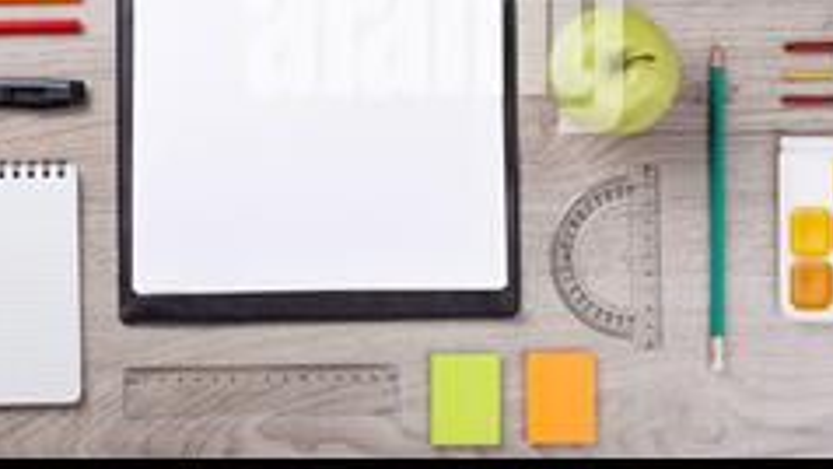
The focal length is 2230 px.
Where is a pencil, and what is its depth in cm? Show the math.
Position in the image: (715, 208)
Endpoints: (715, 47), (715, 369)
Span in pixels = 369 - 47 = 322 px
Actual span ≈ 18.3 cm
Distance from the camera = focal length × actual span / span in pixels = 2230 × 18.3 / 322 = 126.7 cm
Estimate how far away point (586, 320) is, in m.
1.276
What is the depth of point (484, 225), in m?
1.274
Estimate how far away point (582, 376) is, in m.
1.272
